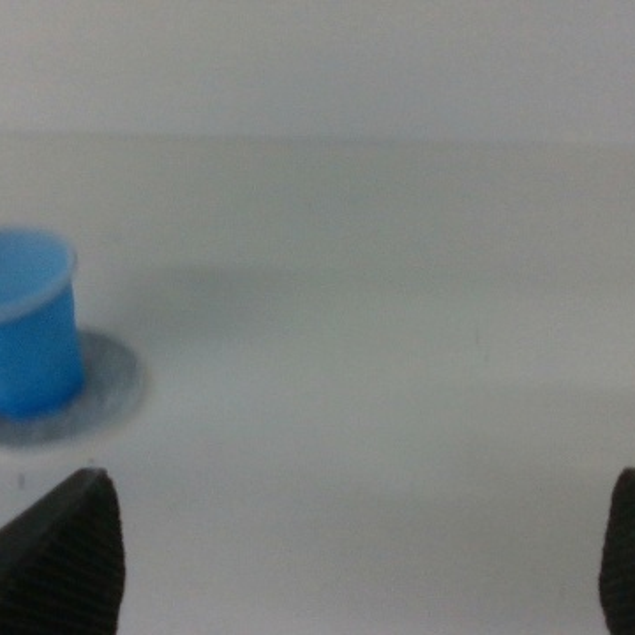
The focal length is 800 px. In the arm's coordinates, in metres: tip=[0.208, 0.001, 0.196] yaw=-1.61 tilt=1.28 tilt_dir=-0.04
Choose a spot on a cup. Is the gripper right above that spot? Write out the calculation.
Cup: pixel (6, 327)
Going straight down, the gripper lands: below the picture
Gap right in the picture ~ -0.140 m
Gap up in the picture ~ 0.190 m
Picture right, in the arm's axes = (cos(yaw), sin(yaw)) = (cos(-1.61), sin(-1.61)) = (-0.039, -0.999)
Picture up, in the arm's axes = (-sin(yaw), cos(yaw)) = (0.999, -0.039)
Move = gap right * picture right + gap up * picture up = -0.140 * (-0.039, -0.999) + 0.190 * (0.999, -0.039) = (0.195, 0.132) m
Target = tip + move = (0.208, 0.001) + (0.195, 0.132) = (0.403, 0.133) m
Length of the move = sqrt(0.195**2 + 0.132**2) = 0.235 m
Lined up (within 0.02 m)? 0.235 >= 0.02, so no
